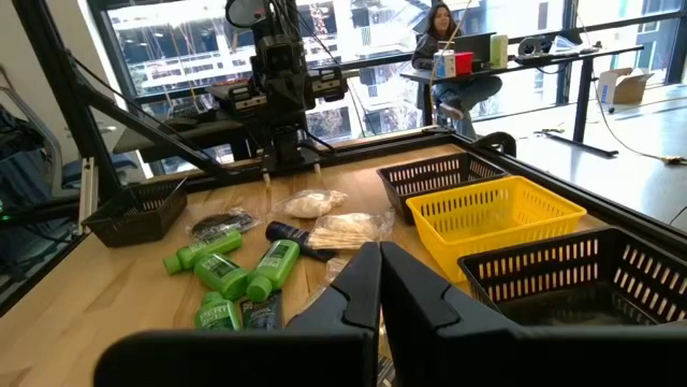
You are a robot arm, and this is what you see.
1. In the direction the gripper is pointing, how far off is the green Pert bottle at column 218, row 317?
0.156 m
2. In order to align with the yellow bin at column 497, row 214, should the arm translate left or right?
right
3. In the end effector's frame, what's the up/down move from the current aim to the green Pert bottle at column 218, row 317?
down 0.158 m
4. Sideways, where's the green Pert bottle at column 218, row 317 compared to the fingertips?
left 0.130 m
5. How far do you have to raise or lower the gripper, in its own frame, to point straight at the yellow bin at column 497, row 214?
down 0.123 m
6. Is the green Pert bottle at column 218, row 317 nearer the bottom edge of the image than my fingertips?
yes
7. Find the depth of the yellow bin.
0.438 m
